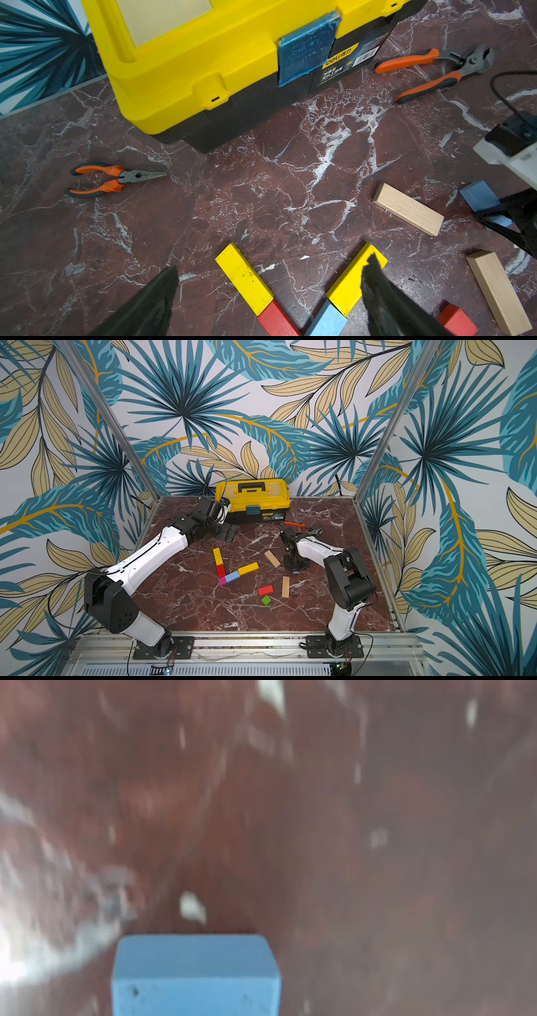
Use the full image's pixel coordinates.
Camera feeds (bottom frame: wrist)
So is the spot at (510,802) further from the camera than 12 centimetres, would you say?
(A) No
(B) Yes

(A) No

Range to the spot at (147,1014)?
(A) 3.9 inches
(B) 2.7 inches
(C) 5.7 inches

(B) 2.7 inches

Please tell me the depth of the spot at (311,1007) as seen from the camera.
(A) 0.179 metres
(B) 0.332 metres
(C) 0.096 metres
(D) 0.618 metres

(C) 0.096 metres

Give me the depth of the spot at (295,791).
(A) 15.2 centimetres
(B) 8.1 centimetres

(B) 8.1 centimetres

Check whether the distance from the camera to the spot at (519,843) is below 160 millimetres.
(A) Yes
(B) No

(A) Yes

